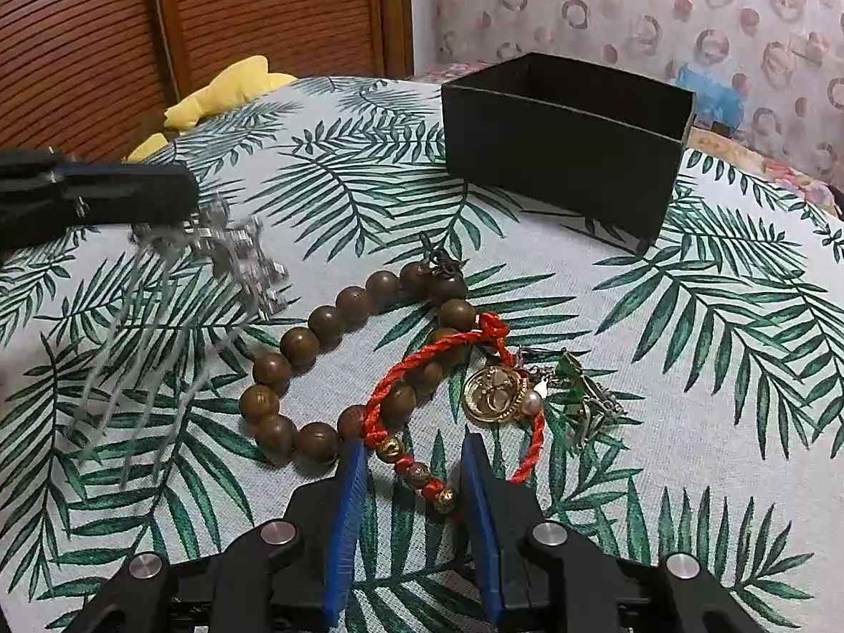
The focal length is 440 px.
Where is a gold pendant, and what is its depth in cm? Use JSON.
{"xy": [495, 390], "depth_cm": 14.3}
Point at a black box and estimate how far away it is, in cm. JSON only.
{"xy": [571, 133], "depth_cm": 18.5}
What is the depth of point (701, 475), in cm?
11.7
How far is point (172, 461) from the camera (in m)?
0.133
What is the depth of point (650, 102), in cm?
24.0
